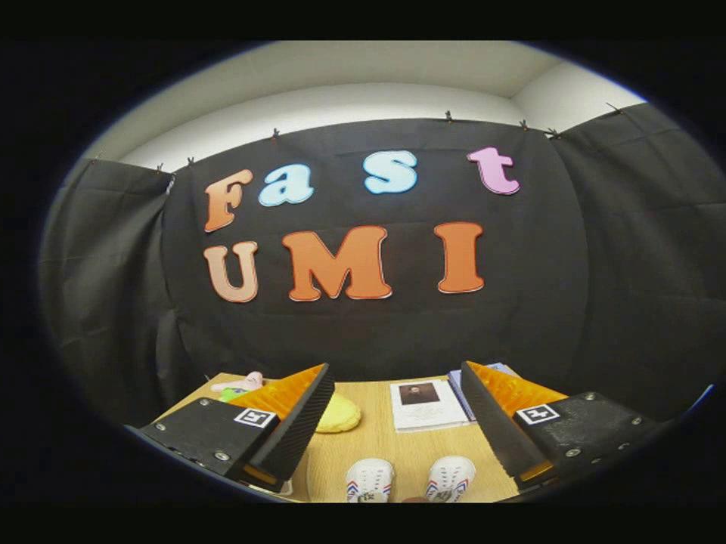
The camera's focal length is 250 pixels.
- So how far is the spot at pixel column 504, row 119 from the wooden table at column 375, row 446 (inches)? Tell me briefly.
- Straight line: 70.5 inches.
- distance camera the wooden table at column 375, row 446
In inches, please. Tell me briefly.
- Looks like 18.1 inches.
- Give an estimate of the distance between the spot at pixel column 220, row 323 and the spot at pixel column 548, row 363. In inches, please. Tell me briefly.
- 56.1 inches or so.
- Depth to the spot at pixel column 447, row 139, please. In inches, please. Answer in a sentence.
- That's 32.7 inches.
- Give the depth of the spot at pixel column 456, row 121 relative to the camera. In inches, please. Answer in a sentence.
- It's about 32.7 inches away.
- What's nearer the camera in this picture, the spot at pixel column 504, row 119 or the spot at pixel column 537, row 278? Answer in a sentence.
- That would be the spot at pixel column 537, row 278.
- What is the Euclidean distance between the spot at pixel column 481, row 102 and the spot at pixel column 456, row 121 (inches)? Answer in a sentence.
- I get 21.8 inches.
